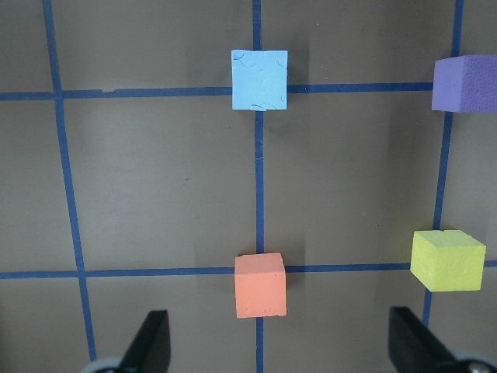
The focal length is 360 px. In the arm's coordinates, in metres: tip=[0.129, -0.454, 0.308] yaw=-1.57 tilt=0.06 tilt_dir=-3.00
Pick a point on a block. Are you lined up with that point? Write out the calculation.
Block: at (258, 70)
Where the gripper would land: (257, 189)
Gap right in the image ≈ 0.002 m
Gap up in the image ≈ 0.140 m
Image right, in the arm's axes = (cos(yaw), sin(yaw)) = (cos(-1.57), sin(-1.57)) = (0.001, -1.000)
Image up, in the arm's axes = (-sin(yaw), cos(yaw)) = (1.000, 0.001)
Move = gap right * image right + gap up * image up = 0.002 * (0.001, -1.000) + 0.140 * (1.000, 0.001) = (0.140, -0.002) m
New position = tip + move = (0.129, -0.454) + (0.140, -0.002) = (0.269, -0.456) m
Distance to move = sqrt(0.140^2 + (-0.002)^2) = 0.140 m
Lined up (within 0.02 m)? 0.140 >= 0.02, so no
